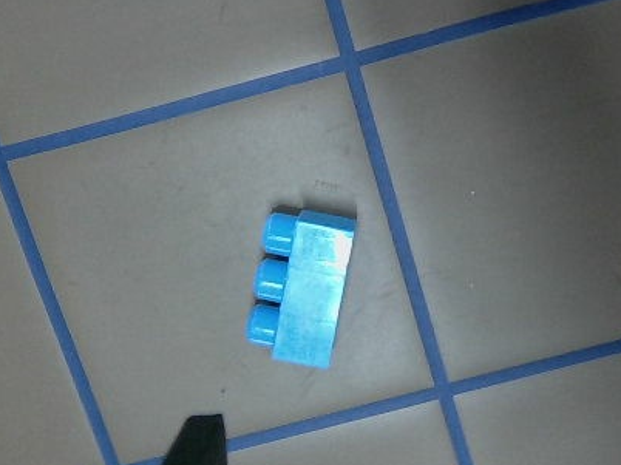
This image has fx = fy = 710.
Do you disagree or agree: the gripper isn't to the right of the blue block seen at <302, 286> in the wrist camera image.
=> disagree
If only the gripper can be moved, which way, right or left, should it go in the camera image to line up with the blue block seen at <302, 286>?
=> left
